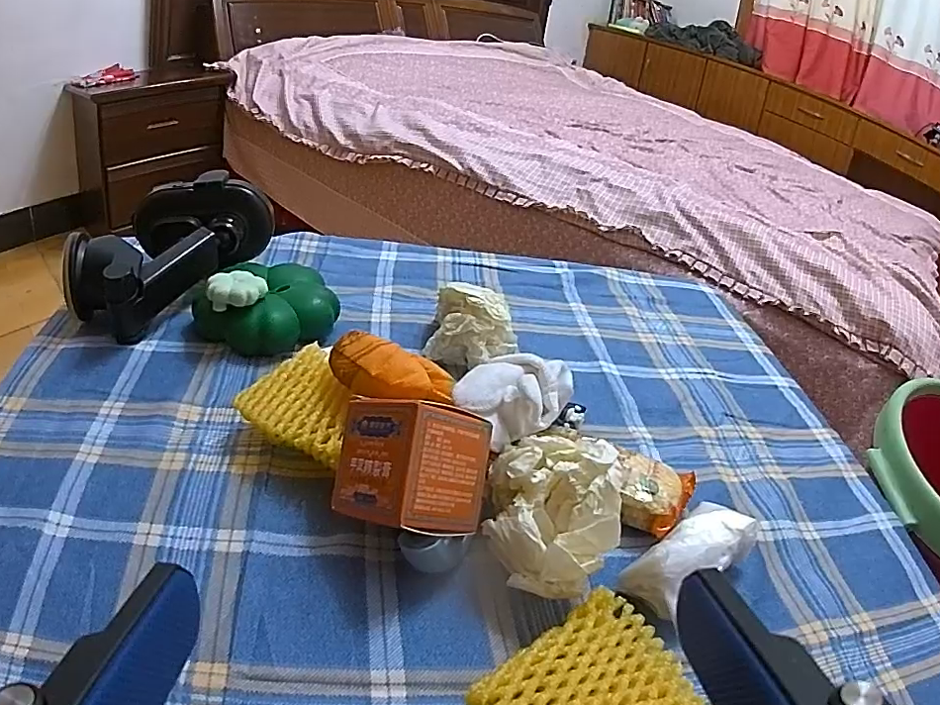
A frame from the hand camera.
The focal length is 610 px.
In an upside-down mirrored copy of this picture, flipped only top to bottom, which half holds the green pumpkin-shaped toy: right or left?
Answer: left
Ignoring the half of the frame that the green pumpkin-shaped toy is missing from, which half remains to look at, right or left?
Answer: left
